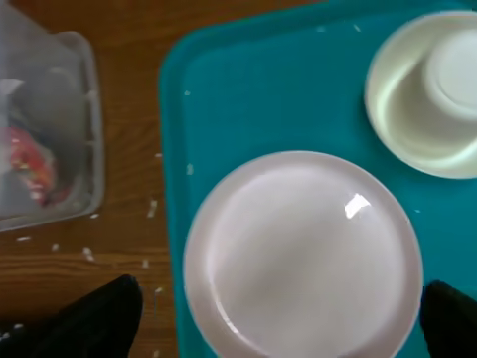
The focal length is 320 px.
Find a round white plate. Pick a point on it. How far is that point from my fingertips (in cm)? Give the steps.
Where the fingertips would meet: pixel (278, 294), depth: about 9.5 cm
Round white plate: pixel (304, 263), depth: about 26.5 cm
Forward = object depth - fingertip depth = 26.5 - 9.5 = 17.0 cm
Right of the fingertips: about 1.9 cm
Down from the fingertips: about 3.4 cm
Straight-line distance = sqrt(forward^2 + right^2 + down^2) = sqrt(17.0^2 + 1.9^2 + 3.4^2) = 17.4 cm
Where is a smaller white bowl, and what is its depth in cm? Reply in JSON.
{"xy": [461, 138], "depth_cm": 20.6}
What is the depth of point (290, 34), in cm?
29.5
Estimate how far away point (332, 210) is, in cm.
26.5
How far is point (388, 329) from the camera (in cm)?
24.5
